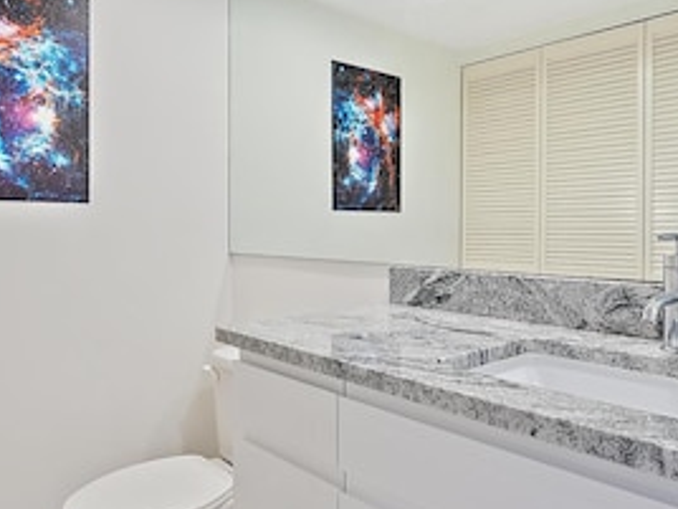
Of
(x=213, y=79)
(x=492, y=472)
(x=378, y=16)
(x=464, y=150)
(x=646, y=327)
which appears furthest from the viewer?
(x=213, y=79)

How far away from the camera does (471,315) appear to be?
1.62 m

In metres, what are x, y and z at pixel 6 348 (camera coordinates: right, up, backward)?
(-1.06, -0.29, -1.81)

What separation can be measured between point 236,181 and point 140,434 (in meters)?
1.02

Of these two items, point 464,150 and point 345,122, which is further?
point 345,122

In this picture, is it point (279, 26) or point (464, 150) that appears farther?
point (279, 26)

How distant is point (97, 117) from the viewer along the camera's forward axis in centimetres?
198

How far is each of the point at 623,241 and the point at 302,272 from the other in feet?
3.56

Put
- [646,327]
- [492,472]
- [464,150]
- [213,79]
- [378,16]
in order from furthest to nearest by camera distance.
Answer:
1. [213,79]
2. [378,16]
3. [464,150]
4. [646,327]
5. [492,472]

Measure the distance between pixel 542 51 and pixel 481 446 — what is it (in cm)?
100

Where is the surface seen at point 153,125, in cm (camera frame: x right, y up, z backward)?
(-69, 48, -213)

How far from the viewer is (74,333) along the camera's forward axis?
1961mm

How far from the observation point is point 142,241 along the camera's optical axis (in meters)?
2.13

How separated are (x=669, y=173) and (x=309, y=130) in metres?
1.19

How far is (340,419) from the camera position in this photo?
1087 millimetres

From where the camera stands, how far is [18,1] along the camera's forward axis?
5.85ft

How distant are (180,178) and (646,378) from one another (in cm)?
166

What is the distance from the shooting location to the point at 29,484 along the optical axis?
73.8 inches

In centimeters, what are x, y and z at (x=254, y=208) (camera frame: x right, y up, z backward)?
(-35, 19, -235)

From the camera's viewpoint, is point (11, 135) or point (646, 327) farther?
point (11, 135)

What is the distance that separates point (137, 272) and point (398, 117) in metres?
1.06

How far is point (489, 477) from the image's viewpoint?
0.87 metres

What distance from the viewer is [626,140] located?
4.47 ft
